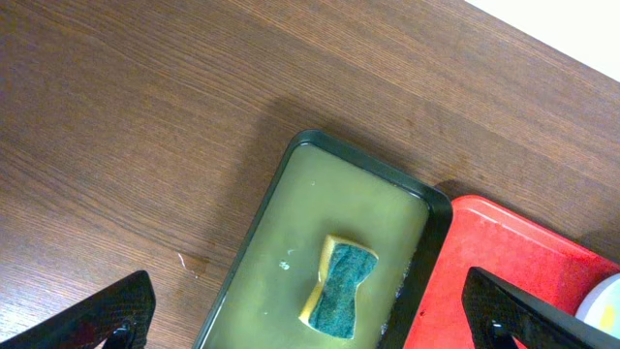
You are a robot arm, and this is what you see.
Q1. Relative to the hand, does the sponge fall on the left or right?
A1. right

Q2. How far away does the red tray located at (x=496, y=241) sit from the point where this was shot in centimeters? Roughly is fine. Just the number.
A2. 38

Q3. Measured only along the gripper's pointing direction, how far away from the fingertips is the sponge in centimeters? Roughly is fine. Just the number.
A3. 18

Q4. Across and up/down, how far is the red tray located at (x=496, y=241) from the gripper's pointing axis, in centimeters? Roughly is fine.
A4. 22 to the right, 17 down

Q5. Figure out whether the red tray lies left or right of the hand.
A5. right

